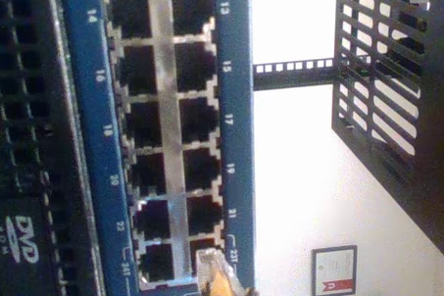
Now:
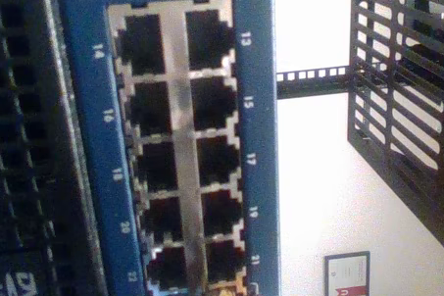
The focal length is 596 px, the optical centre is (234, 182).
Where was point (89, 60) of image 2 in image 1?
[84, 23]
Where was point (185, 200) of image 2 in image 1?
[169, 156]
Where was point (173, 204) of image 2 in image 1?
[158, 160]
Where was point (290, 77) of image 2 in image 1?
[278, 68]
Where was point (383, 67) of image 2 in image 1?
[366, 55]
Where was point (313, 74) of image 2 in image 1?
[301, 66]
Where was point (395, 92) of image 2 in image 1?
[376, 80]
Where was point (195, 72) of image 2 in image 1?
[179, 37]
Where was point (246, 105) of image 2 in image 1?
[225, 69]
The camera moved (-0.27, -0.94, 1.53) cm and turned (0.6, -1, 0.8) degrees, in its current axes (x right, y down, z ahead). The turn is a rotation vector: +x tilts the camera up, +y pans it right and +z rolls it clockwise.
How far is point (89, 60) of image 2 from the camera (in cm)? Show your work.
Match in image 1: (84, 23)
Lens distortion: small
Without the rotation = (84, 23) rotated by (-0.6, 1, -0.8) degrees = (93, 32)
Shift in y = 32 - 60 = -28 px
Pixels from centre = 32 - 182 = -150 px
Depth = (focal length * move down - pixels from centre * move ahead) / shift = (596 * (-0.94) - (-150) * 1.53) / (-28) = (-560.24 - (-229.5)) / (-28) = -330.74 / (-28) = 11.8 cm
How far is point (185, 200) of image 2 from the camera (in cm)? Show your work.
Match in image 1: (169, 156)
Lens distortion: small
Without the rotation = (169, 156) rotated by (-0.6, 1, -0.8) degrees = (179, 163)
Shift in y = 163 - 200 = -37 px
Pixels from centre = 163 - 182 = -19 px
Depth = (focal length * move down - pixels from centre * move ahead) / shift = (596 * (-0.94) - (-19) * 1.53) / (-37) = (-560.24 - (-29.07)) / (-37) = -531.17 / (-37) = 14.4 cm
